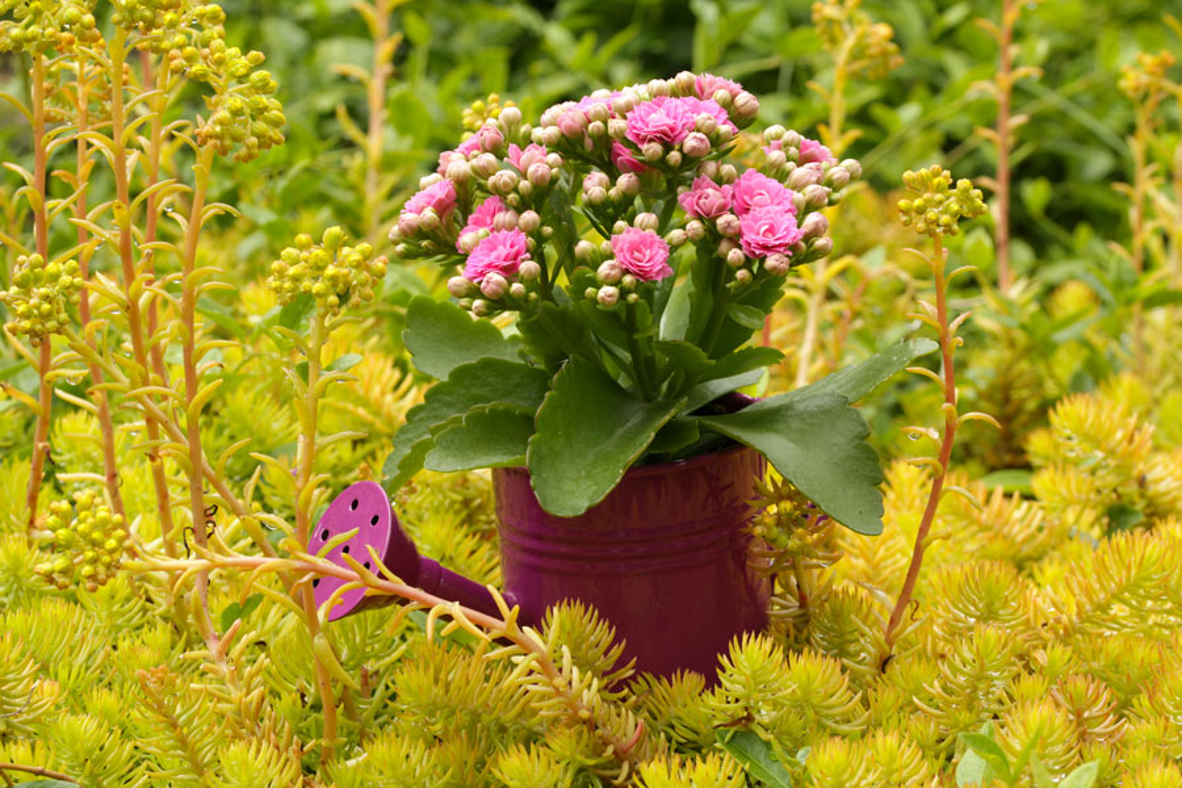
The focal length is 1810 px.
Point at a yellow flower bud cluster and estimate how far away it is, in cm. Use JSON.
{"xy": [327, 271], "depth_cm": 52.0}
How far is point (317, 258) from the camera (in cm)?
52.2
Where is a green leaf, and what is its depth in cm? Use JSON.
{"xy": [816, 452], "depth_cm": 56.1}
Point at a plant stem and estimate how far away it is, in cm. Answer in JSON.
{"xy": [131, 276], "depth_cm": 58.3}
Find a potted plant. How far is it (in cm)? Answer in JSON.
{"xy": [631, 351], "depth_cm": 57.7}
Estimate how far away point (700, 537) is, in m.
0.58
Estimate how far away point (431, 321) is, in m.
0.63
